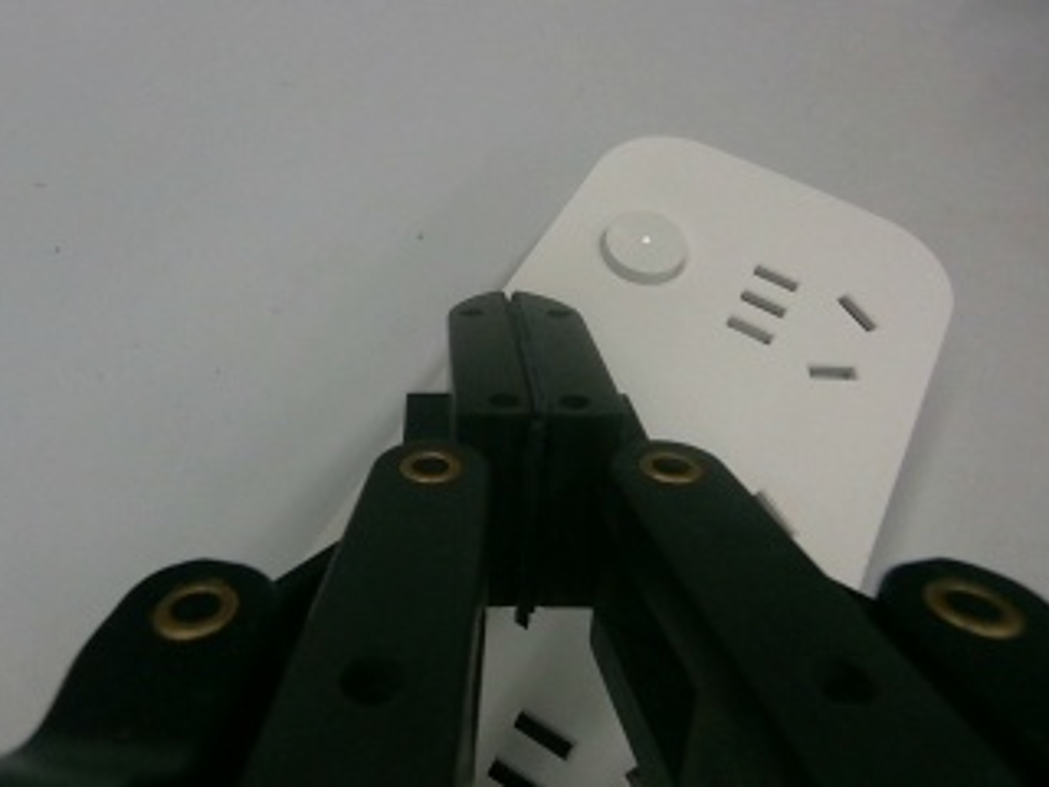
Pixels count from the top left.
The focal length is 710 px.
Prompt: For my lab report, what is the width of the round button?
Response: It's about 0.015 metres across.

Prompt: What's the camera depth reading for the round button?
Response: I'd estimate 0.123 metres.

